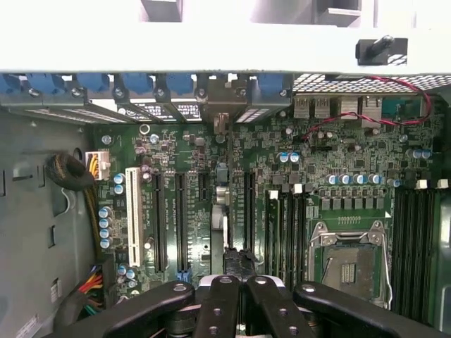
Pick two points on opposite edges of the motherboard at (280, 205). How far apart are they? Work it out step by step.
Real size ≈ 27.5 cm
Opposite edges: (99, 202), (395, 208)
Size in pixels = √((395 - 99)² + (208 - 202)²) = 296 px
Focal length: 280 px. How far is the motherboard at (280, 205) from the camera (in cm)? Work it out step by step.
Distance from the camera = focal length · real size / size in pixels = 280 · 27.5 / 296 = 26.0 cm
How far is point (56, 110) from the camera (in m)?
0.150
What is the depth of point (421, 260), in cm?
26.6
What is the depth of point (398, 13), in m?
0.266
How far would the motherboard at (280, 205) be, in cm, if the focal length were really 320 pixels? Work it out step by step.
Distance from the camera = focal length · real size / size in pixels = 320 · 27.5 / 296 = 29.7 cm
